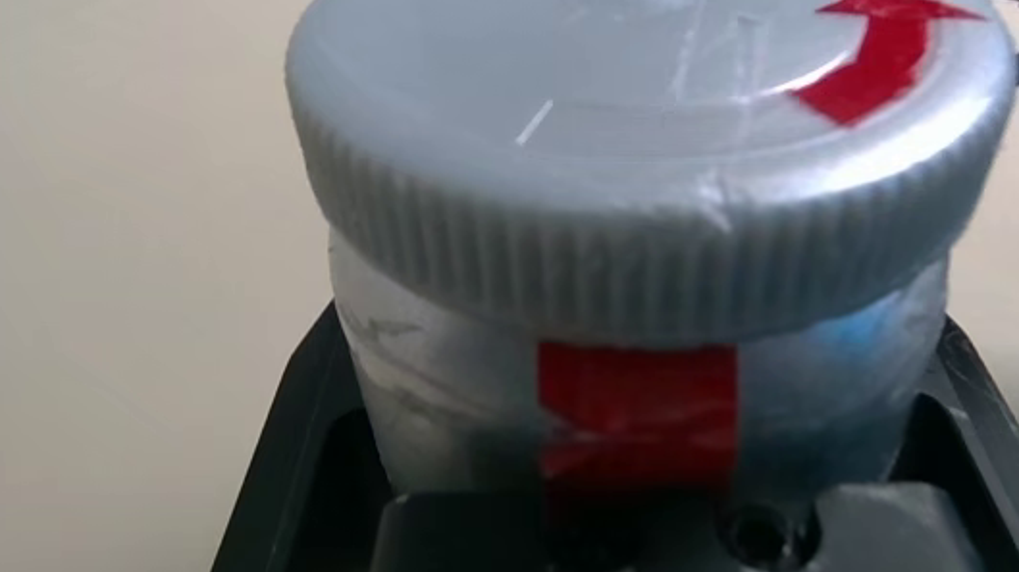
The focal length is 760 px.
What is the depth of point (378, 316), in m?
0.067
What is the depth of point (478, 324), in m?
0.060
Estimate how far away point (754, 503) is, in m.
0.061
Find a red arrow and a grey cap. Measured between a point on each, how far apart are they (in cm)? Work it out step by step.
Red arrow: pixel (881, 74), depth ≈ 6.0 cm
Grey cap: pixel (679, 120), depth ≈ 5.6 cm
Gap across the image ≈ 1.7 cm
Depth gap = 6.0 - 5.6 = 0.4 cm
Total distance = √(gap across the image² + depth gap²) = √(1.7² + 0.4²) = 1.7 cm
